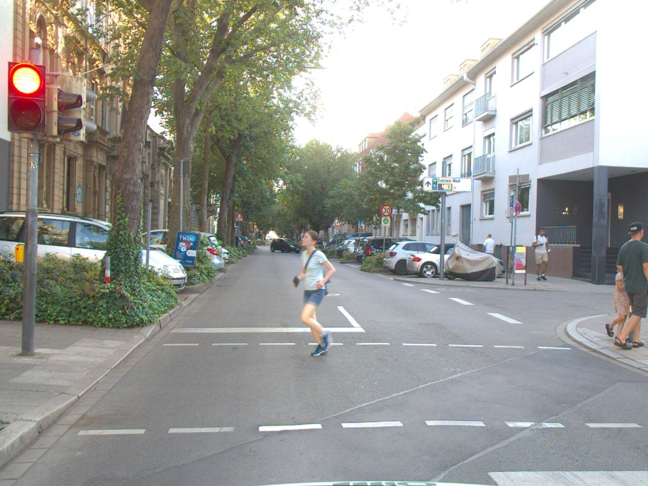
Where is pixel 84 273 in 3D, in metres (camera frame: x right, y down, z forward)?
(-4.42, 0.55, 12.27)

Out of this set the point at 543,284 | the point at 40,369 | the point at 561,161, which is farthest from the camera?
the point at 561,161

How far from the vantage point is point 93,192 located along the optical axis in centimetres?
3014

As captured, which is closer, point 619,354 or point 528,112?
point 619,354

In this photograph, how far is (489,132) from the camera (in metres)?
34.7

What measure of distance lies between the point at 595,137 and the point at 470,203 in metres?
15.2

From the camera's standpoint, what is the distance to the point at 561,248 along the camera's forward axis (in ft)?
84.7

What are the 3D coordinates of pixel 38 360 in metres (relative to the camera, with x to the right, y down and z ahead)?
(-3.20, 1.25, 7.48)

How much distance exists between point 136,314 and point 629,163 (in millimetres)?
19158

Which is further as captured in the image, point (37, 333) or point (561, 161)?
point (561, 161)

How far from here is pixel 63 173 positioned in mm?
26916

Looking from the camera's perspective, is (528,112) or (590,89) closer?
(590,89)

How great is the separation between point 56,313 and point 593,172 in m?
21.8

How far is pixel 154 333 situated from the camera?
1003 centimetres

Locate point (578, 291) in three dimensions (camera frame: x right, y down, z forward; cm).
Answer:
(762, 140, 1932)

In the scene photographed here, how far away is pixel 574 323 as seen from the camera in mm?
11680

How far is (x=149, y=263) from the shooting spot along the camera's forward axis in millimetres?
13404

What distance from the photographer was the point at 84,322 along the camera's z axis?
10039mm

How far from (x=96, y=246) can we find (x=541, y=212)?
66.4 ft

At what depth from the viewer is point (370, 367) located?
7.62 m

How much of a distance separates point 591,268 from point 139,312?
19625 mm

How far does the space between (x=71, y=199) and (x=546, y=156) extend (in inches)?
806

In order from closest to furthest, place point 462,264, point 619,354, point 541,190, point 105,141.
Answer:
1. point 619,354
2. point 462,264
3. point 541,190
4. point 105,141
